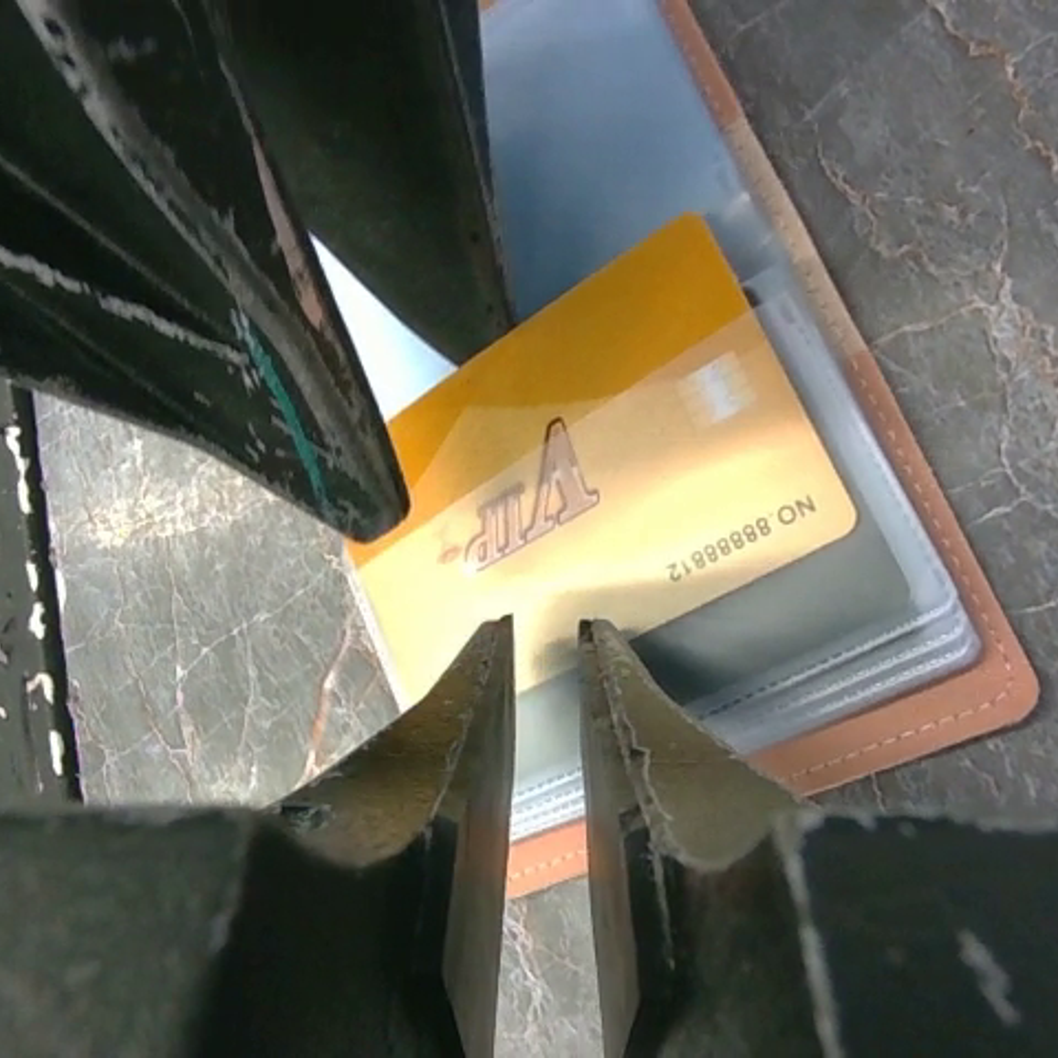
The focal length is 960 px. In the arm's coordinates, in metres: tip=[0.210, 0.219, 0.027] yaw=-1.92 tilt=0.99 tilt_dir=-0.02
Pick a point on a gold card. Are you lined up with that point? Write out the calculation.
Gold card: pixel (620, 474)
Where the gripper would land if lowered straight down: (569, 635)
Error right in the picture ≈ 0.010 m
Error up in the picture ≈ 0.026 m
Picture right, in the arm's axes = (cos(yaw), sin(yaw)) = (cos(-1.92), sin(-1.92)) = (-0.342, -0.940)
Picture up, in the arm's axes = (-sin(yaw), cos(yaw)) = (0.940, -0.342)
Move = error right * picture right + error up * picture up = 0.010 * (-0.342, -0.940) + 0.026 * (0.940, -0.342) = (0.021, -0.018) m
Target = tip + move = (0.210, 0.219) + (0.021, -0.018) = (0.231, 0.201) m
Length of the move = sqrt(0.021^2 + (-0.018)^2) = 0.028 m
Lined up (within 0.02 m)? 0.028 >= 0.02, so no
